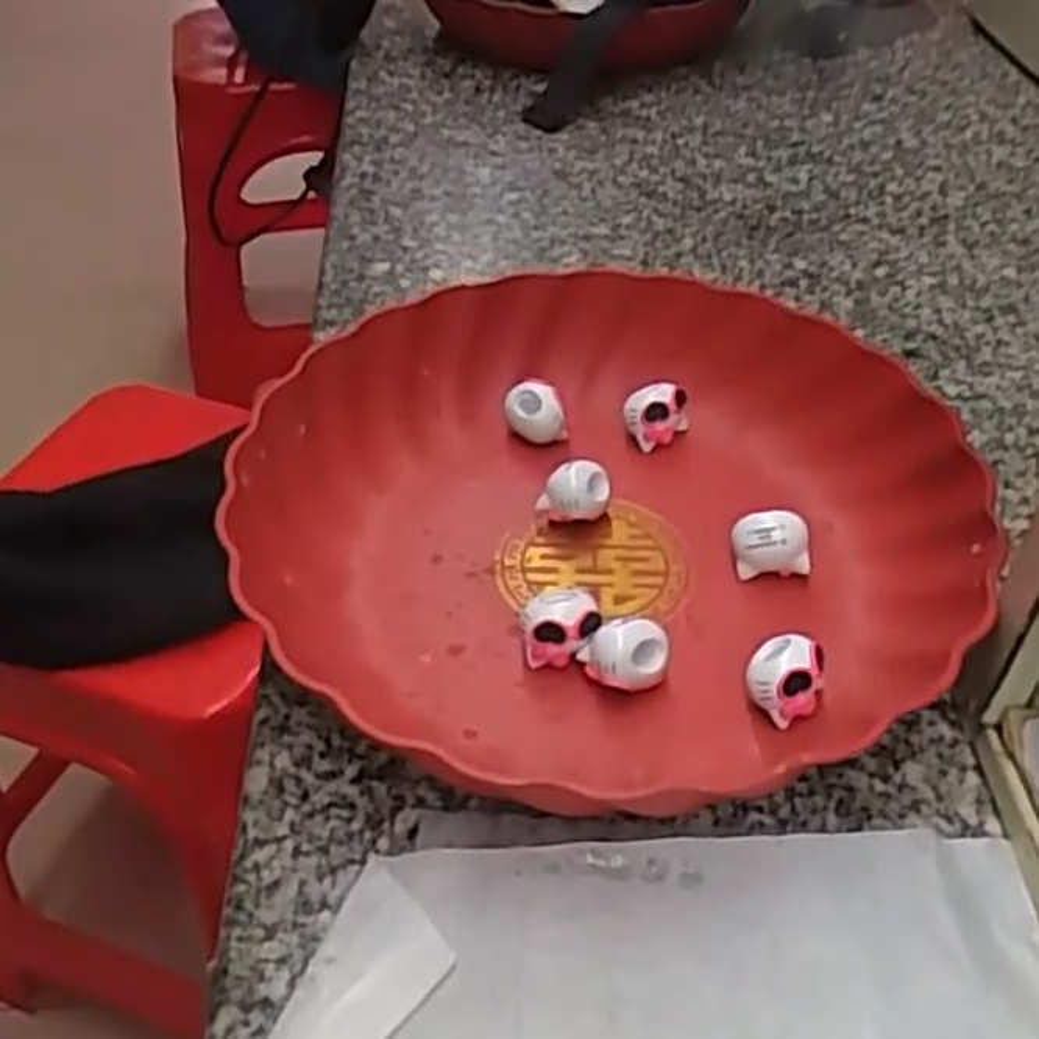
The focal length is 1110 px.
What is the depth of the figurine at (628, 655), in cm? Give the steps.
Edge pixels: (575, 655), (669, 654)
Actual size ≈ 2.9 cm
Apparent size = √((669 - 575)² + (655 - 654)²) = 94 px
Depth = focal length · actual size / apparent size = 1110 · 2.9 / 94 = 34.2 cm
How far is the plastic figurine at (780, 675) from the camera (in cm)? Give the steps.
Edge pixels: (784, 633), (784, 730)
Actual size ≈ 3.0 cm
Apparent size = 730 - 633 = 97 px
Depth = focal length · actual size / apparent size = 1110 · 3.0 / 97 = 34.3 cm
